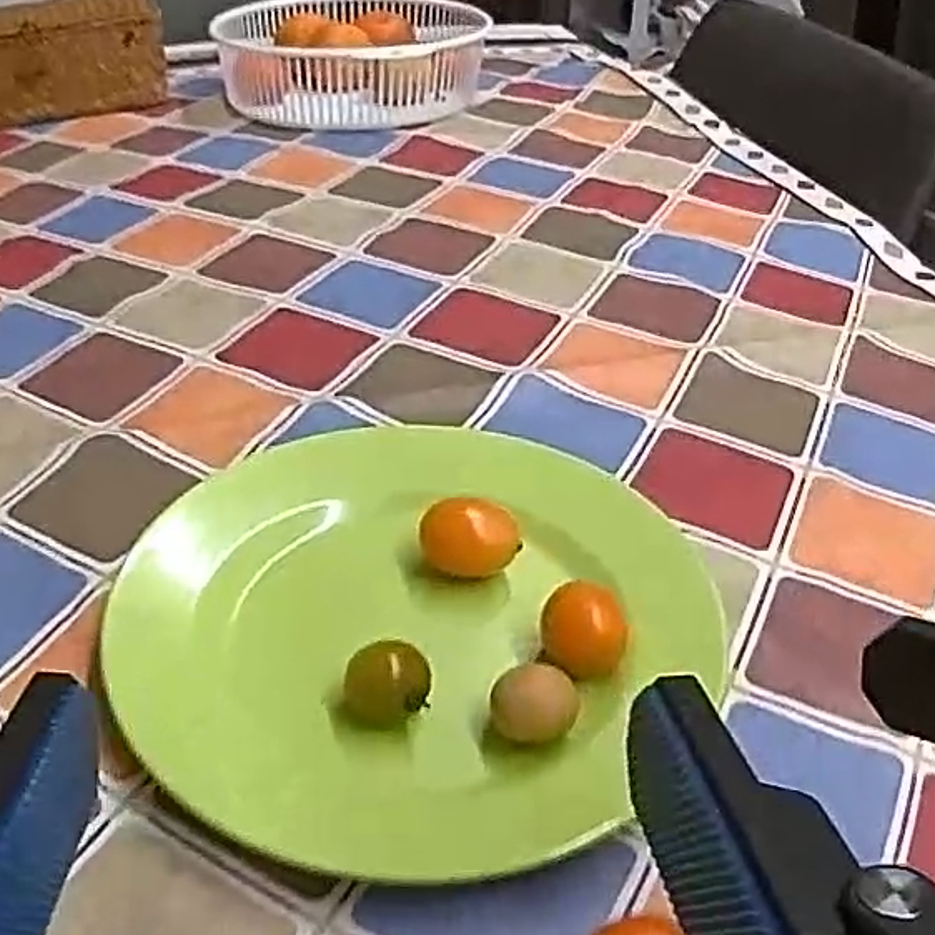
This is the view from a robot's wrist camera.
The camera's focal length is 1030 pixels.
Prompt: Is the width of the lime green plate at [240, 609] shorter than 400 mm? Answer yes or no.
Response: yes

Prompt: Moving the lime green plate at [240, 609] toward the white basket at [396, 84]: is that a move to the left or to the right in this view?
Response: right

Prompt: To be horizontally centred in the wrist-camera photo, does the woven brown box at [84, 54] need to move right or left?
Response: right

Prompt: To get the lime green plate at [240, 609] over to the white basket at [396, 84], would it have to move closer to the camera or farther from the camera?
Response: farther

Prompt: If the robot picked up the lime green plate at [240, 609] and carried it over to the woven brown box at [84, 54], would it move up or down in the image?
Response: up

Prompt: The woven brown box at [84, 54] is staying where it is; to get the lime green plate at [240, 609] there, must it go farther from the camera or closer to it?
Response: farther

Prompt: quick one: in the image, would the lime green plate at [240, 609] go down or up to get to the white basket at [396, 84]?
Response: up

